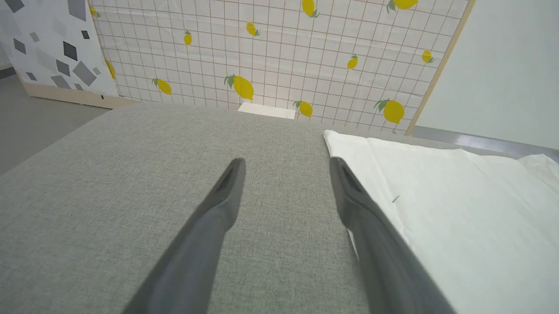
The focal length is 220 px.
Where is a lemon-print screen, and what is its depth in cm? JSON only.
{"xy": [262, 65], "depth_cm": 76.0}
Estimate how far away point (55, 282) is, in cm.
13.5
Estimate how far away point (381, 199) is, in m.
0.213
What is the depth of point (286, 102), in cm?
82.7
